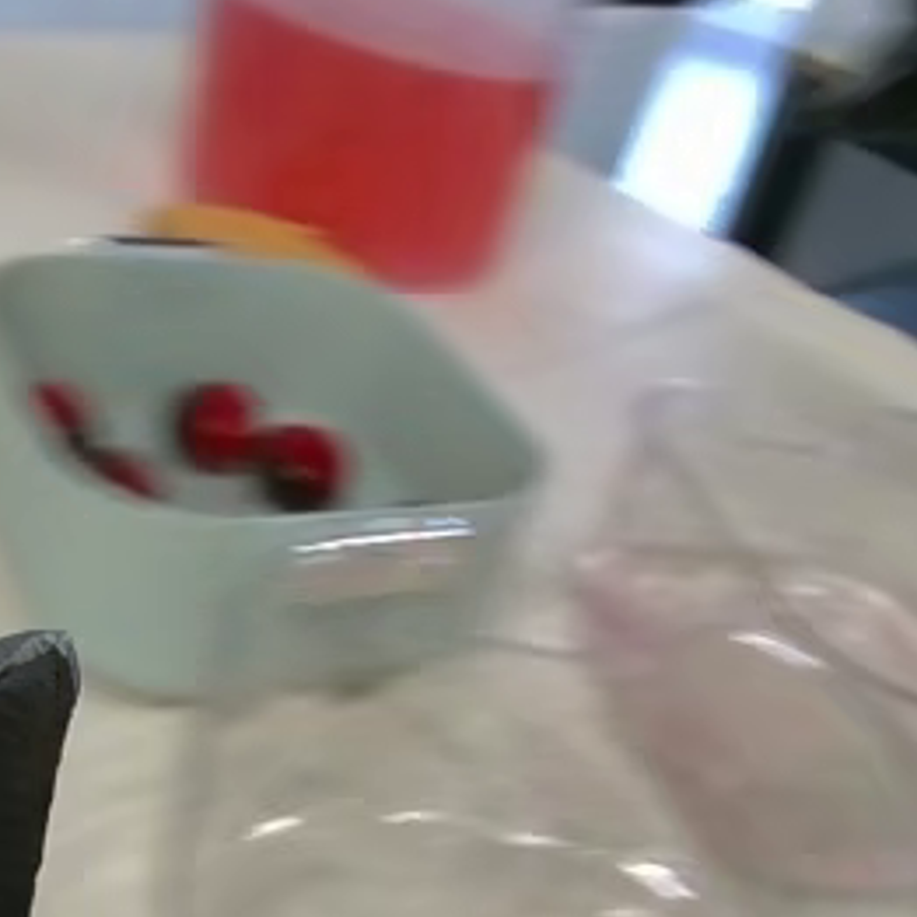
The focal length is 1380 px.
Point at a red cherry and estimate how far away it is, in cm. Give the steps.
Position in the image: (299, 460)
Edges: (260, 469), (348, 469)
Size in the image = 348 - 260 = 88 px
Actual size ≈ 2.8 cm
Distance from the camera = focal length * actual size / size in the image = 1380 * 2.8 / 88 = 43.9 cm
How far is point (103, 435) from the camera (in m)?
0.43
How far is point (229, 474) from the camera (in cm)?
44.3
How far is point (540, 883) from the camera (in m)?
0.34
